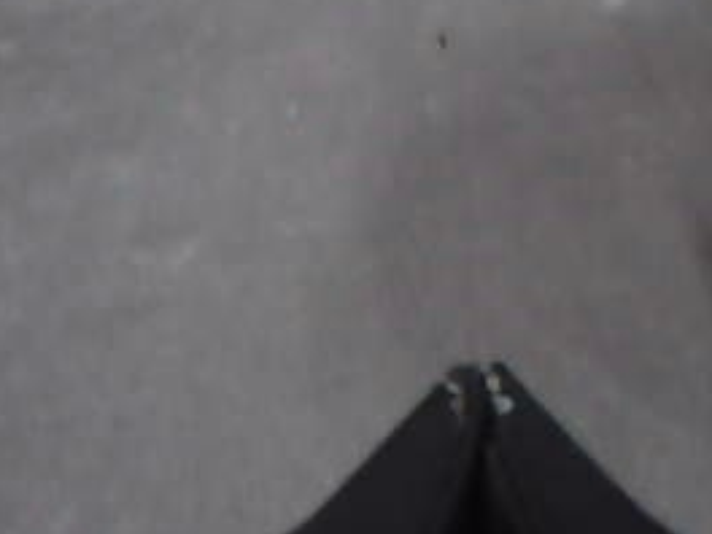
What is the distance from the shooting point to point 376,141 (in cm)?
47.9

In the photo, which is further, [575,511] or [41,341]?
[41,341]

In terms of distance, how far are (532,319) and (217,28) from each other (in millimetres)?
276

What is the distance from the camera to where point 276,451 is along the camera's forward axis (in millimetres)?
358

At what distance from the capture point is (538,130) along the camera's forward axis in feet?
1.511

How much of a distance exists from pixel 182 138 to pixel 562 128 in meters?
0.159

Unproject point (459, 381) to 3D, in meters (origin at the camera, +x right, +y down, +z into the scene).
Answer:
(0.011, 0.012, 0.127)

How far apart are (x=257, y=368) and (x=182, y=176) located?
0.126m

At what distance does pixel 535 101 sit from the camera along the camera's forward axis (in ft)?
1.570

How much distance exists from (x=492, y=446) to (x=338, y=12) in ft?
1.596

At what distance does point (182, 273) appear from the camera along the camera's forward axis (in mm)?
436

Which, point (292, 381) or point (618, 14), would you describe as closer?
point (292, 381)

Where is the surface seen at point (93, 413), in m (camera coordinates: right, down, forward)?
(-0.079, 0.044, 0.388)

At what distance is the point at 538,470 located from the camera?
105mm

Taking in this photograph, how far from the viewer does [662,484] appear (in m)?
0.319

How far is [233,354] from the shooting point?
39.6 centimetres

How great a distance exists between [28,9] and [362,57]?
212mm

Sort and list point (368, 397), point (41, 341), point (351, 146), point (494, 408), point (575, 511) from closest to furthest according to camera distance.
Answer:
1. point (575, 511)
2. point (494, 408)
3. point (368, 397)
4. point (41, 341)
5. point (351, 146)

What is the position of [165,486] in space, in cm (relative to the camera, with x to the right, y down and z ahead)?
(-5.2, 6.1, 35.7)

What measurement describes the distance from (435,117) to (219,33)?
0.481ft

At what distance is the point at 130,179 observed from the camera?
49.4 centimetres

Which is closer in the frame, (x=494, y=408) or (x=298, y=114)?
(x=494, y=408)

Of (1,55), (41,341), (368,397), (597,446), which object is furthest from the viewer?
(1,55)
